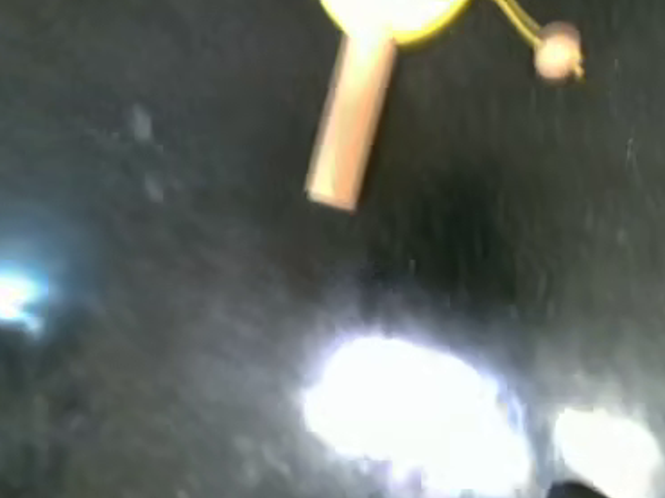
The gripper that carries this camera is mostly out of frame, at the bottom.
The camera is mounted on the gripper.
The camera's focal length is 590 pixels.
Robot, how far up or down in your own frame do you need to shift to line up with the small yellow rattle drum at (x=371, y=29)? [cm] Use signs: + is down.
-6.3
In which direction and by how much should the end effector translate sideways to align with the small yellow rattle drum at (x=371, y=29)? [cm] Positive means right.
2.6
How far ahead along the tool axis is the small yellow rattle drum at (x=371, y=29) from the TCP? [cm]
11.5
